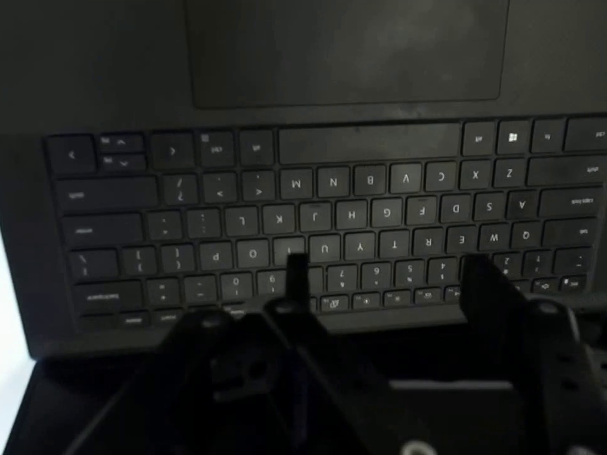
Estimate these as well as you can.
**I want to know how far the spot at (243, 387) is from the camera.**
12 centimetres.

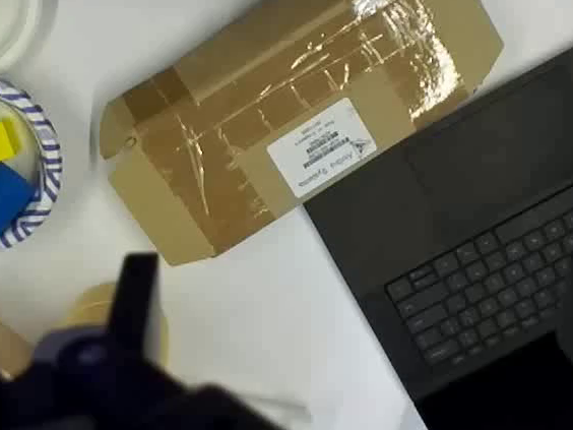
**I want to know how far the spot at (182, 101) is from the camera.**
55 centimetres.

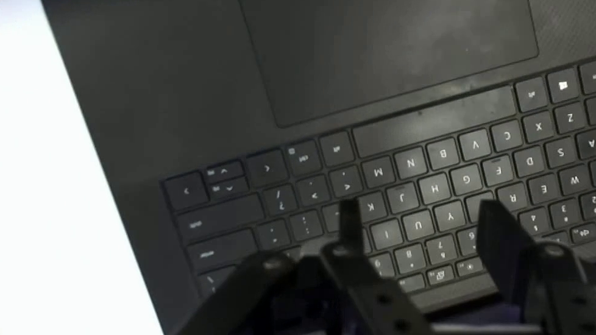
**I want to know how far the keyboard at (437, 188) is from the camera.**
25 centimetres.

